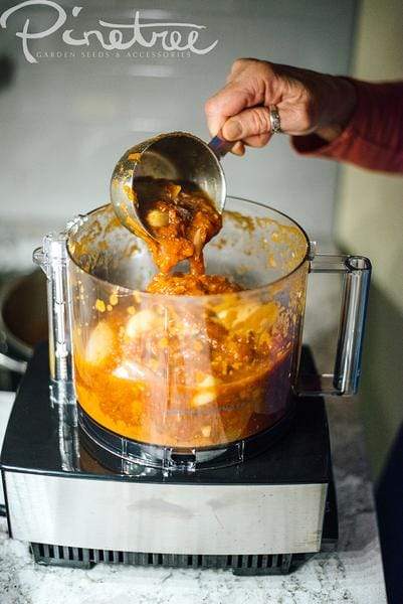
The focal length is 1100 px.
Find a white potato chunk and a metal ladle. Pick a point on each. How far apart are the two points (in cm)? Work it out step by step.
White potato chunk: at (99, 343), depth ≈ 83.8 cm
Metal ladle: at (168, 167), depth ≈ 88.7 cm
Gap across the image ≈ 14.8 cm
Depth gap = 88.7 − 83.8 = 4.9 cm
Distance = √(gap across the image² + depth gap²) = √(14.8² + 4.9²) = 15.6 cm
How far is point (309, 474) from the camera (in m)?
0.835
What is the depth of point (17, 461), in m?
0.838
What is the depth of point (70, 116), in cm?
96.8
